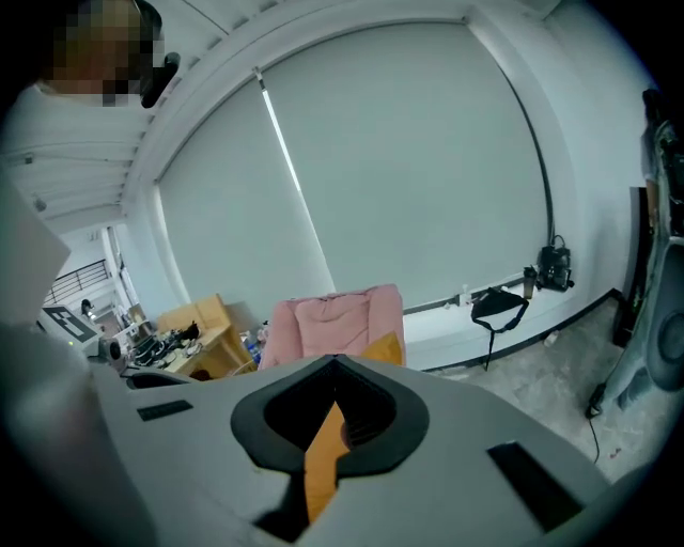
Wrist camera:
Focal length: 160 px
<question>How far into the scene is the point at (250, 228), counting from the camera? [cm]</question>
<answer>107.3 cm</answer>
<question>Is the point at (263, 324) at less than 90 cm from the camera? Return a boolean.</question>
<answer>false</answer>
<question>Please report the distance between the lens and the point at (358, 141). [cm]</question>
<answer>76.9 cm</answer>
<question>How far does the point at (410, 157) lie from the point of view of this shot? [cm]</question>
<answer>74.2 cm</answer>
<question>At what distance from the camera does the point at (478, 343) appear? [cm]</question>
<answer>78.1 cm</answer>
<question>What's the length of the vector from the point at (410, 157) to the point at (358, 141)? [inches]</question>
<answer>12.2 in</answer>
